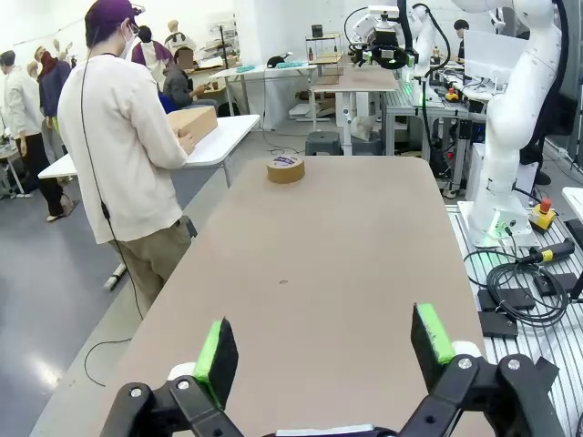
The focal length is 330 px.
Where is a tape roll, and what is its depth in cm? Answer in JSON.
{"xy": [286, 168], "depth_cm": 91.6}
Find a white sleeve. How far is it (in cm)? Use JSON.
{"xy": [167, 154], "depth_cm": 88.8}
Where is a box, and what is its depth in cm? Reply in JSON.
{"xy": [197, 122], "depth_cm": 131.1}
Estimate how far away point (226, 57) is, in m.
3.50
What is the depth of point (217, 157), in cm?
118.3
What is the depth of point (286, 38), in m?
3.60
